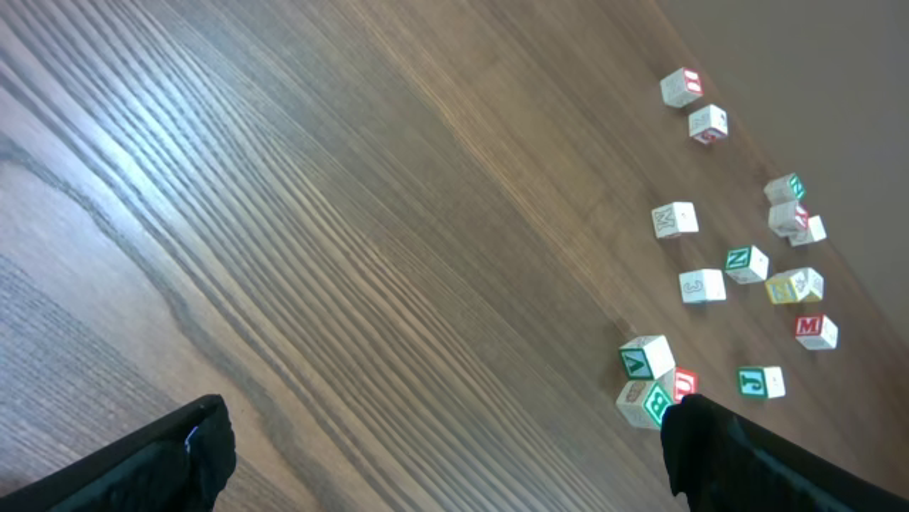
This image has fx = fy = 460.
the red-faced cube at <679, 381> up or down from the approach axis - down
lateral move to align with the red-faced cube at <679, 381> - right: 19.4cm
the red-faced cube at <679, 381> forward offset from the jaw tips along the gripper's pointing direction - 24.0cm
